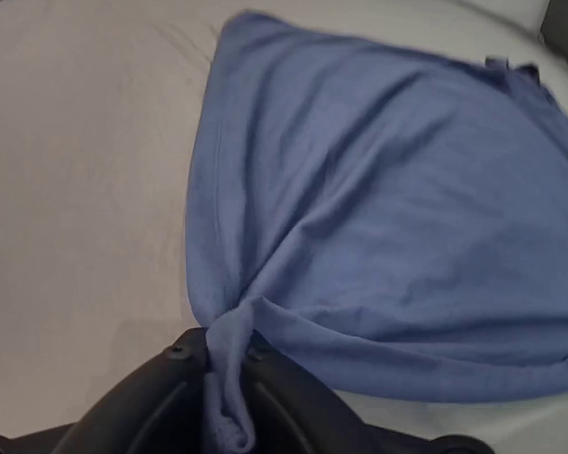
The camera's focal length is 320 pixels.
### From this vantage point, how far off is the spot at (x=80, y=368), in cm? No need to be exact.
Roughly 14 cm

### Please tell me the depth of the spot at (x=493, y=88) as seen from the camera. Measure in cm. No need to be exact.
Roughly 43 cm

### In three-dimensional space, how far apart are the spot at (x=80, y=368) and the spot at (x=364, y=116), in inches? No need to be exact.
Roughly 12 in

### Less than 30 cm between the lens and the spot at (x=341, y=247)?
Yes

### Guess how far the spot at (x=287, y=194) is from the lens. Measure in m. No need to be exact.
Roughly 0.22 m

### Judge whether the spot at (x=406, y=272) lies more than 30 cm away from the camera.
No

